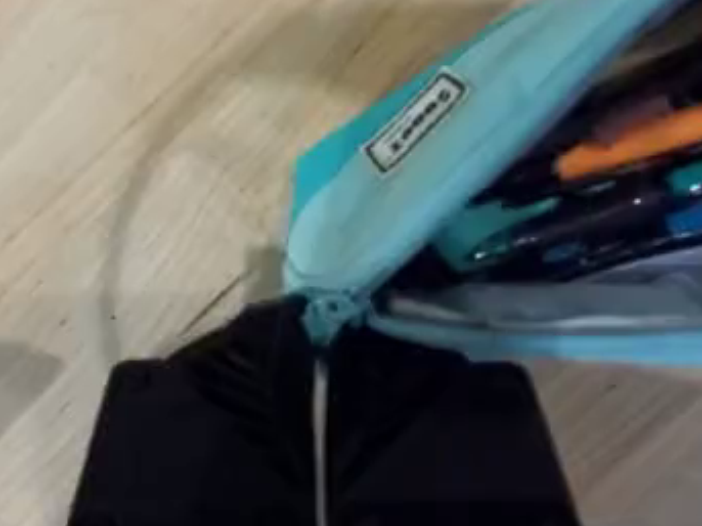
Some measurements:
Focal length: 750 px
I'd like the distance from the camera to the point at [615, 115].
22.0 centimetres
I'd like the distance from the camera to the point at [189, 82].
25.8 centimetres
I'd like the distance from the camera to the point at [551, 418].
25.7 centimetres
